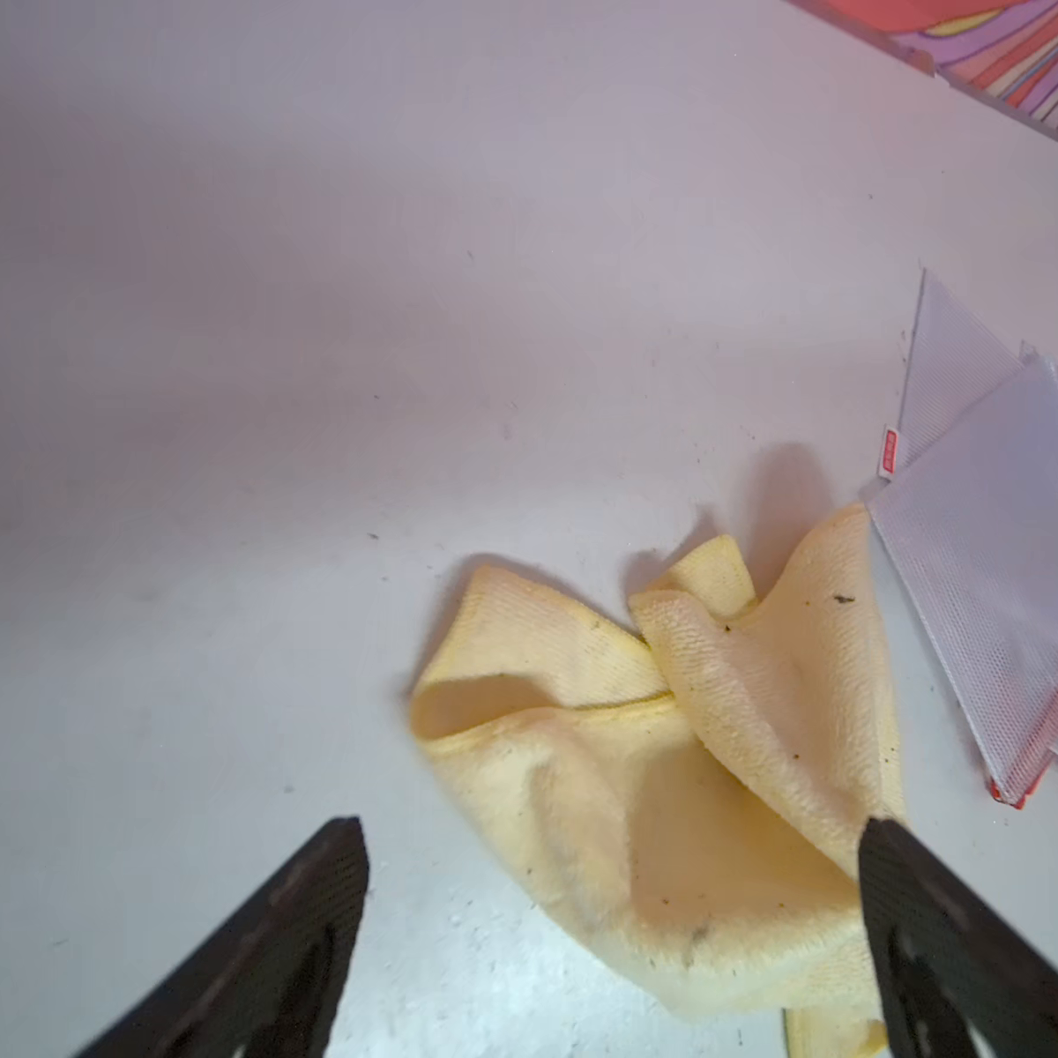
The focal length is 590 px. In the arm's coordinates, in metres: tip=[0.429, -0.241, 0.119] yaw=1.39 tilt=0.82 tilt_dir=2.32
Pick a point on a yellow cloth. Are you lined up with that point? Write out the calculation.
Yellow cloth: at (670, 777)
Where the gripper would land if it went straight down: (416, 742)
Gap right in the picture ≈ 0.096 m
Gap up in the picture ≈ -0.021 m
Picture right, in the arm's axes = (cos(yaw), sin(yaw)) = (cos(1.39), sin(1.39)) = (0.180, 0.984)
Picture up, in the arm's axes = (-sin(yaw), cos(yaw)) = (-0.984, 0.180)
Move = gap right * picture right + gap up * picture up = 0.096 * (0.180, 0.984) + (-0.021) * (-0.984, 0.180) = (0.038, 0.091) m
Goal = tip + move = (0.429, -0.241) + (0.038, 0.091) = (0.467, -0.150) m
Length of the move = sqrt(0.038^2 + 0.091^2) = 0.099 m
Lined up (within 0.02 m)? 0.099 >= 0.02, so no
